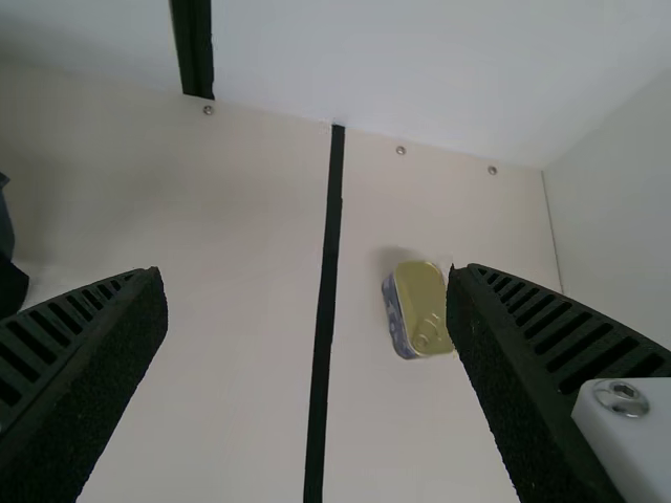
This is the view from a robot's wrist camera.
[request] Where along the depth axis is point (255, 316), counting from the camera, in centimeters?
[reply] 42.8
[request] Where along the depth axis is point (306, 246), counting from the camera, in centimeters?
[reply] 47.4
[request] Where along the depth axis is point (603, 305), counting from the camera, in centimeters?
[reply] 47.3
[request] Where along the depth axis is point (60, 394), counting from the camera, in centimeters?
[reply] 6.8
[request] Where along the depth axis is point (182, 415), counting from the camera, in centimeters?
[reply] 37.5
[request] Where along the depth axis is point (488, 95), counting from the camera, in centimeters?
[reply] 49.9
